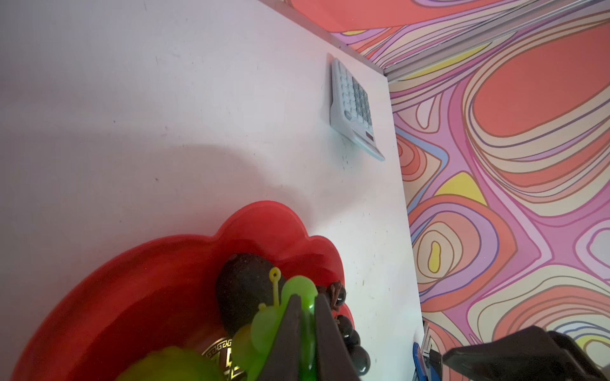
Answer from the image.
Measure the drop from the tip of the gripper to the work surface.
4.1 inches

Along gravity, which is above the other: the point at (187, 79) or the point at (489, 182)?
the point at (489, 182)

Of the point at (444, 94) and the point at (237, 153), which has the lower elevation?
the point at (237, 153)

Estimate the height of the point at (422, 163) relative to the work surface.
1.9 inches

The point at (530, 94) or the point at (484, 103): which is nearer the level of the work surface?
the point at (484, 103)

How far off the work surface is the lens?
6.7 inches

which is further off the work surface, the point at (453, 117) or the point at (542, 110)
the point at (542, 110)

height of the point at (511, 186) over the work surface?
8.8 inches

